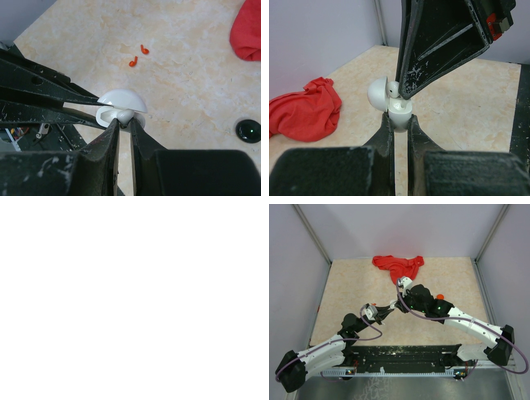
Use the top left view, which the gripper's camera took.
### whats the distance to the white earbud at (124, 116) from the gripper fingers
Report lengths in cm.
1.1

